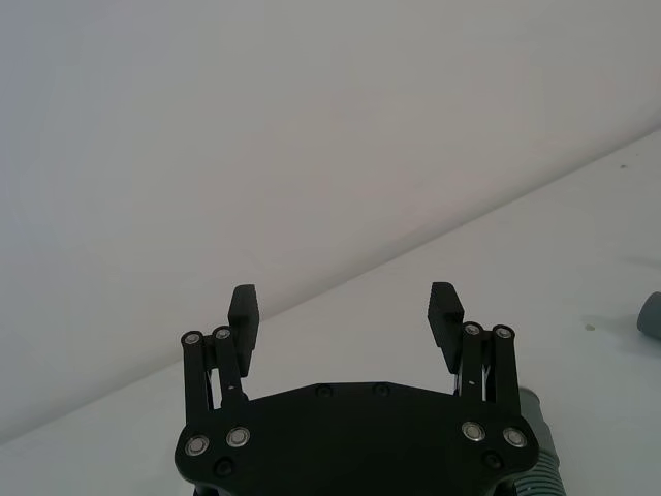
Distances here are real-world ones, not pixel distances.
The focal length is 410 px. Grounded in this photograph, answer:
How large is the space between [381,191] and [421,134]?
65 mm

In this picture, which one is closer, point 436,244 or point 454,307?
point 454,307

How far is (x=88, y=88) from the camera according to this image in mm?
246

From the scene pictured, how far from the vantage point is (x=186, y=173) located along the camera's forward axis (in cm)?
29.0

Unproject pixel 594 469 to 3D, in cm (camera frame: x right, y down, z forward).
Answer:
(12.0, 10.0, 18.2)

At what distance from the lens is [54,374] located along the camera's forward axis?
302 mm

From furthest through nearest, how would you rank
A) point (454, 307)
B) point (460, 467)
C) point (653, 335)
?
point (653, 335)
point (454, 307)
point (460, 467)

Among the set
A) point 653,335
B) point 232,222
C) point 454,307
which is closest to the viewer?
point 454,307

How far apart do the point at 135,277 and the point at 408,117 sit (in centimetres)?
26.3

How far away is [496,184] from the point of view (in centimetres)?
44.4

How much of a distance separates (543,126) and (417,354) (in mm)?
333

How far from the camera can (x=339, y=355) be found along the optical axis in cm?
26.9

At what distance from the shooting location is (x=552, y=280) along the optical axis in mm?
299

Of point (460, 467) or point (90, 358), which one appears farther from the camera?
point (90, 358)

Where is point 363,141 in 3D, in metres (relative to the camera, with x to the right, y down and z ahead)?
(0.029, -0.094, 0.350)

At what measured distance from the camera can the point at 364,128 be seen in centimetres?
34.6

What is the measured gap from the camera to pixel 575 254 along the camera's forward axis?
0.32m

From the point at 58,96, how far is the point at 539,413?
321 millimetres

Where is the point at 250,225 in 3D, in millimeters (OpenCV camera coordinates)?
(-64, -19, 328)

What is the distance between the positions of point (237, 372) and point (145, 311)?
224mm

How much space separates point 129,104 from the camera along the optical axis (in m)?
0.26

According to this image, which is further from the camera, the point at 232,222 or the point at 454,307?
the point at 232,222
